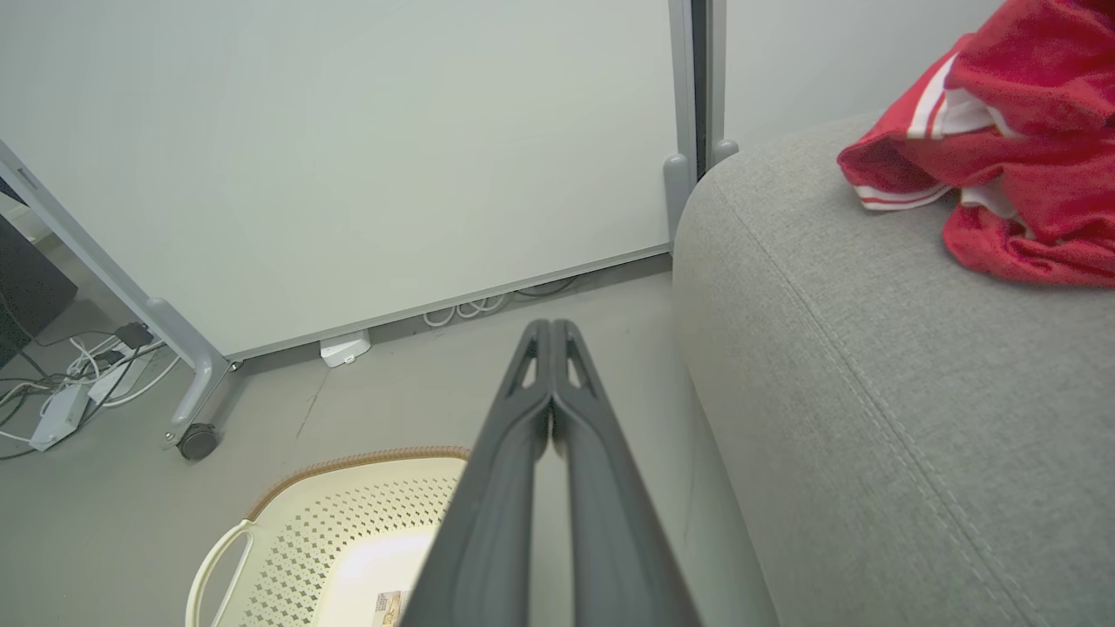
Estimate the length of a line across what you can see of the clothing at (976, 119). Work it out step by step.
Physical span ~ 12.0 cm
Edges: (976, 31), (976, 271)
Span in pixels = 271 - 31 = 240 px
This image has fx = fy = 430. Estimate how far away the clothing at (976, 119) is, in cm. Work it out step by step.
Distance = focal length * physical span / span in pixels = 430 * 12.0 / 240 = 21.5 cm
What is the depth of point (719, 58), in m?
0.591
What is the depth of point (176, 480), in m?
0.726
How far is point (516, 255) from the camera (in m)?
0.763
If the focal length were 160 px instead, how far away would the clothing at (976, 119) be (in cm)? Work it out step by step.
Distance = focal length * physical span / span in pixels = 160 * 12.0 / 240 = 8.0 cm
